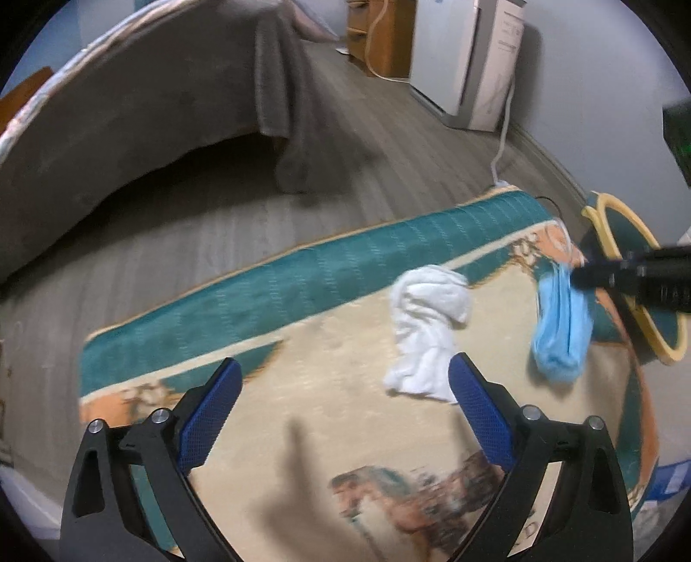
Which is at less depth: the point at 200,419 or the point at 406,117?
Should be the point at 200,419.
Not the pixel distance, the real one: how far is the point at 406,117 from the point at 385,394? Round it.
Looks like 0.95 m.
Which one's further back, the point at 198,380 or the point at 480,150?
Farther: the point at 480,150
Distance, the point at 200,419 to the point at 337,448? Round it.
It's about 0.10 m.
Guess how far the point at 300,488 is from the lens. Round it.
The point at 300,488 sits about 0.12 m away.
